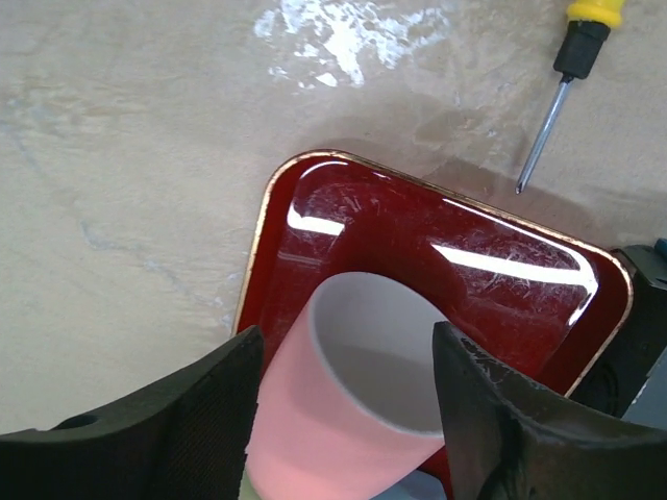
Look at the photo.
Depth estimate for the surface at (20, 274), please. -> Approximately 27.1 cm.
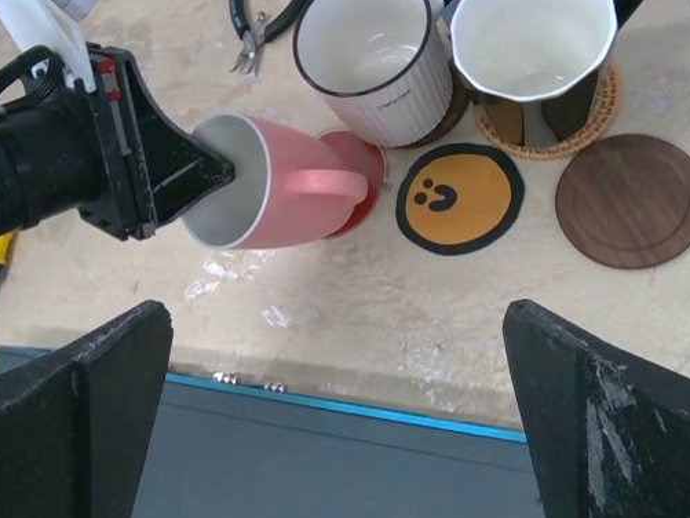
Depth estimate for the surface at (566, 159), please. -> Approximately 40.9 cm.
